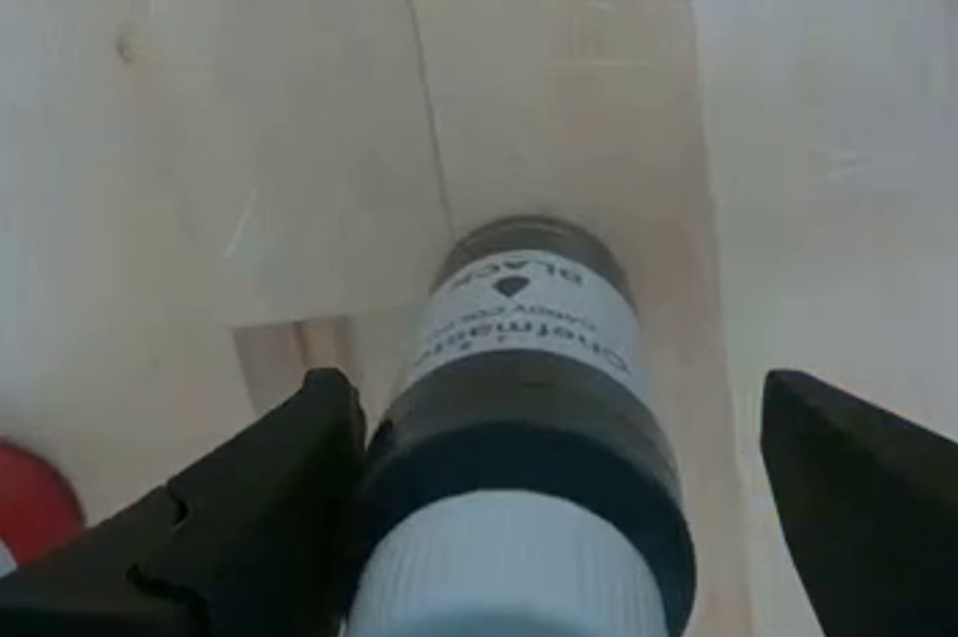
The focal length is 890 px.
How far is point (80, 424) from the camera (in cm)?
16.5
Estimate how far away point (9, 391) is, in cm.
16.4
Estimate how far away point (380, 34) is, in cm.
14.3
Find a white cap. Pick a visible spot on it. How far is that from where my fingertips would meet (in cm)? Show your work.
Where the fingertips would meet: at (567, 402), depth: about 10.9 cm
White cap: at (506, 591), depth: about 6.2 cm
Ahead = object depth - fingertip depth = 6.2 - 10.9 = -4.7 cm
Right of the fingertips: about -0.9 cm
Down from the fingertips: about 0.5 cm
Total distance = sqrt(ahead^2 + right^2 + down^2) = sqrt((-4.7)^2 + (-0.9)^2 + 0.5^2) = 4.8 cm
